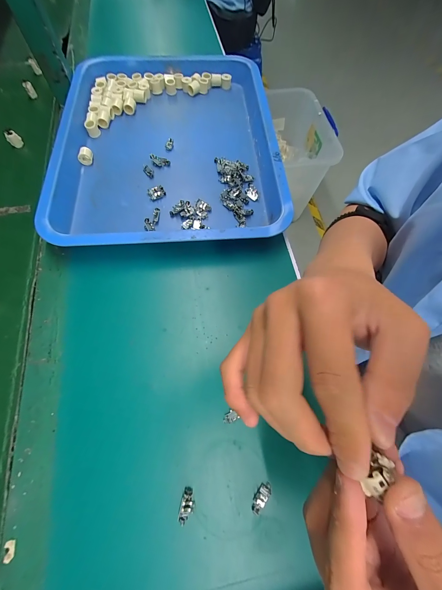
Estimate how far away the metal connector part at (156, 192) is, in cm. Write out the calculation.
Opposite edges: (149, 196), (164, 189)
True span ≈ 2.6 cm
Apparent span = √((164 − 149)² + (196 − 189)²) = 17 px
Focal length ≈ 250 px
Depth = focal length × true span / apparent span = 250 × 2.6 / 17 = 38.2 cm
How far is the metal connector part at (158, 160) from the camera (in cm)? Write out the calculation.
Opposite edges: (149, 158), (170, 164)
True span ≈ 3.5 cm
Apparent span = √((170 − 149)² + (164 − 158)²) = 22 px
Depth = focal length × true span / apparent span = 250 × 3.5 / 22 = 39.8 cm
